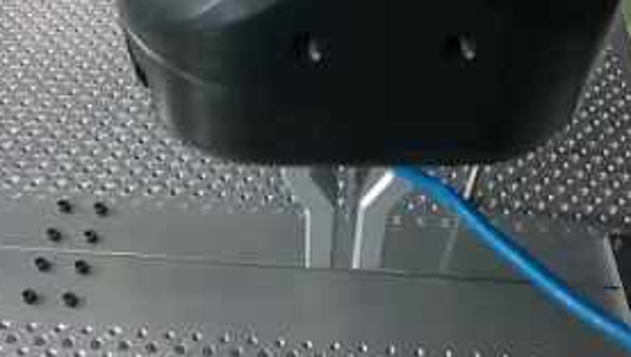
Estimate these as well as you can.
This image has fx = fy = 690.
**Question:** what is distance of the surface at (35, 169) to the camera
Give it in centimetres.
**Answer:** About 59.8 centimetres.

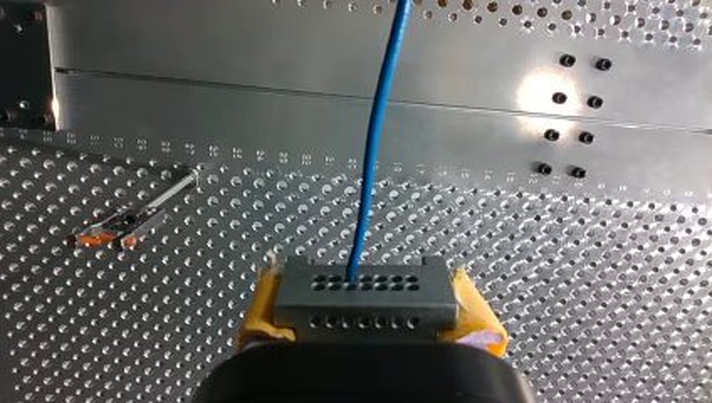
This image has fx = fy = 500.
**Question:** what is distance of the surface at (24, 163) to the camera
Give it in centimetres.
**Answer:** About 43.6 centimetres.

